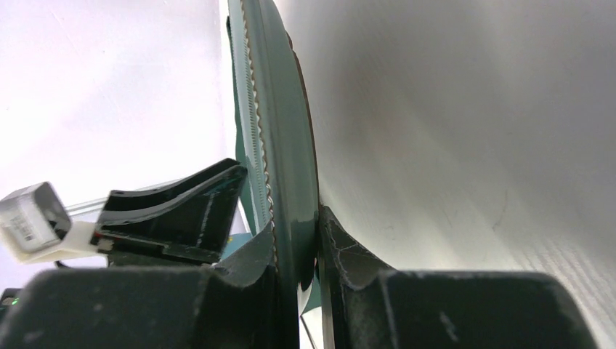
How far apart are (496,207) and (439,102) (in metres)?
0.04

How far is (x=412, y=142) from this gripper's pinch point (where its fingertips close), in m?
0.06

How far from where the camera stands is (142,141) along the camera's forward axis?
2.555 feet

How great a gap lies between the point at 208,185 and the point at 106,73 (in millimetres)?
443

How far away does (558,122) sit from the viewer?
8.4cm

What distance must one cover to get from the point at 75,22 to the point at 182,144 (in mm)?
413

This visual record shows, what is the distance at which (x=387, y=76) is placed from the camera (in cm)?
14.7

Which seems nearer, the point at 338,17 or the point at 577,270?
the point at 577,270

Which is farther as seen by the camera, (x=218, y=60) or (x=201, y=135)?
(x=201, y=135)

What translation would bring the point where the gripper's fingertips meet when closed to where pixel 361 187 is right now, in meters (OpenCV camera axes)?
(0.036, -0.009, 0.049)

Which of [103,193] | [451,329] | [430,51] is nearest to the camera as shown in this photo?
[451,329]

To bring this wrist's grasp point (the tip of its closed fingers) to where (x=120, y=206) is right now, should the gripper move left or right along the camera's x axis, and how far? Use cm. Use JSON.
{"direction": "left", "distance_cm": 16.4}

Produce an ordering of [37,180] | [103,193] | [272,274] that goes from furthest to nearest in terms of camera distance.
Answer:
[103,193], [37,180], [272,274]

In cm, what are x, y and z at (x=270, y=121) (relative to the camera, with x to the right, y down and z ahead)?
(-1.0, -1.5, 8.8)

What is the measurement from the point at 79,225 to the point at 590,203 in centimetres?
31.2

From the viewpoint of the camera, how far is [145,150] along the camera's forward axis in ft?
2.66

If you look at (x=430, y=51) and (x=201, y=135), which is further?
(x=201, y=135)

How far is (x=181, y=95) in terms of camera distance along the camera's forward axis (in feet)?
2.25

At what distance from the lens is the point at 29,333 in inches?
1.18

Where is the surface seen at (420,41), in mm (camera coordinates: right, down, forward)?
(45, -53, 123)

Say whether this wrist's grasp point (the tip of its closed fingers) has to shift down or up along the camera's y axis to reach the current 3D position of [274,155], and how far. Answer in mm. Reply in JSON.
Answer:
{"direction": "up", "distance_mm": 23}

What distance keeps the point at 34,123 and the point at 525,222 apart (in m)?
0.79

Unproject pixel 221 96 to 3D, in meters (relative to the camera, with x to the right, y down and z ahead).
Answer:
(-0.201, -0.186, 0.737)

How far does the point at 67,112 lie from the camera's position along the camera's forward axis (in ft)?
2.00

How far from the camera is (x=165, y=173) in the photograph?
951 mm

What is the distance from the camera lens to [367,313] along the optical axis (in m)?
0.04

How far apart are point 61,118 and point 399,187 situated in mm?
714
